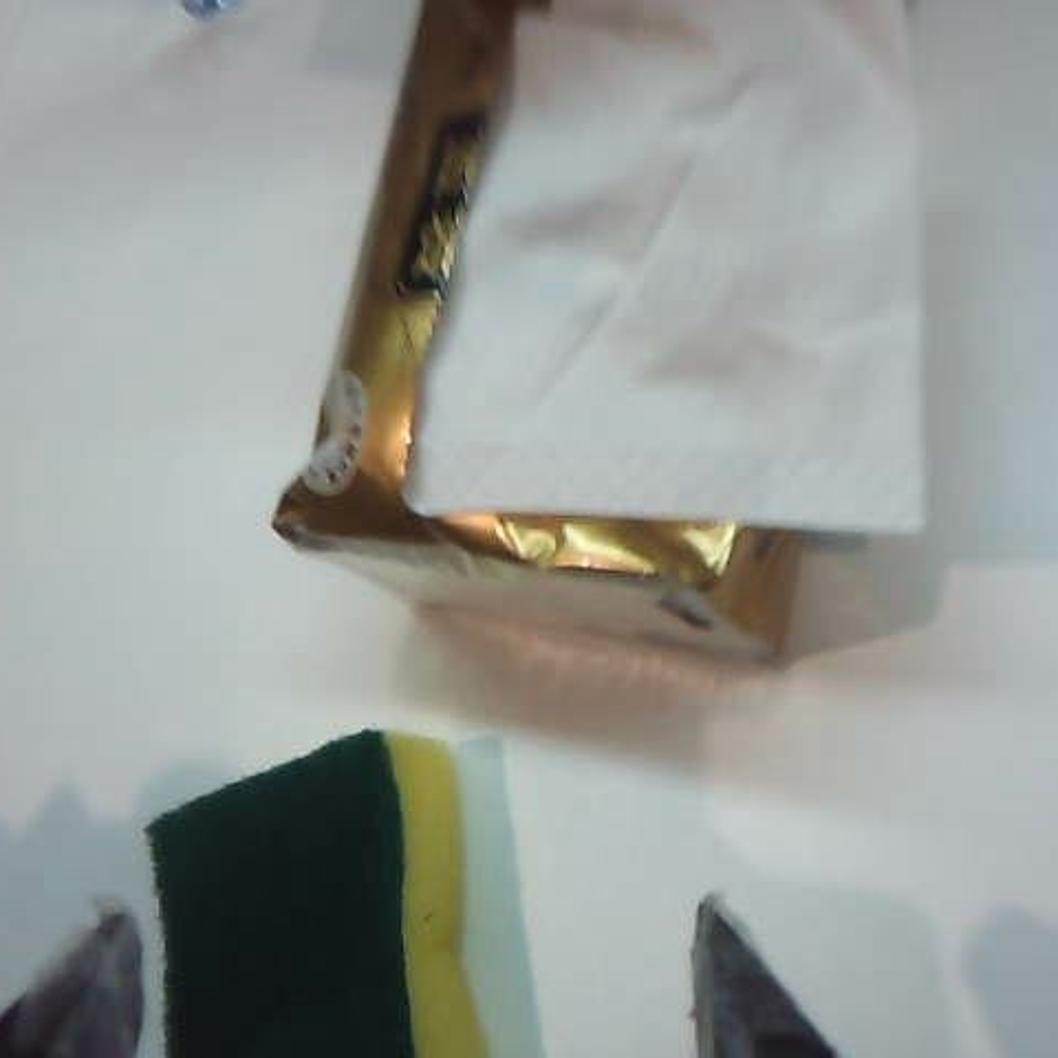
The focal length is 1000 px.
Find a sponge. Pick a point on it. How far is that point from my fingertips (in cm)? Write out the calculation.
Where the fingertips would meet: at (421, 915), depth ≈ 9.6 cm
Sponge: at (309, 880), depth ≈ 21.1 cm
Ahead = object depth − fingertip depth = 21.1 − 9.6 = 11.5 cm
Right of the fingertips ≈ -3.4 cm
Down from the fingertips ≈ 3.7 cm
Total distance = √(ahead² + right² + down²) = √(11.5² + (-3.4)² + 3.7²) = 12.5 cm
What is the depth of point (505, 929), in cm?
21.6
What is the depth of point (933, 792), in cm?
17.9
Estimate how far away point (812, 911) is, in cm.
18.4
